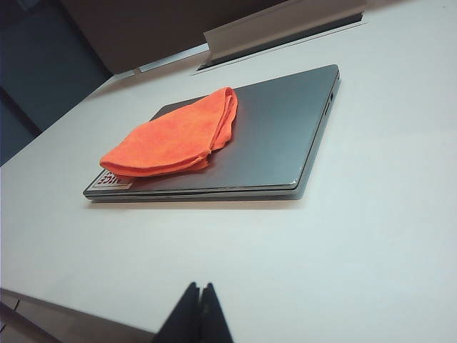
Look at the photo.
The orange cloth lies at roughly forty-one centimetres from the camera.
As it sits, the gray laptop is two centimetres tall.
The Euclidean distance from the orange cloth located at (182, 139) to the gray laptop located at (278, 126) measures twelve centimetres.
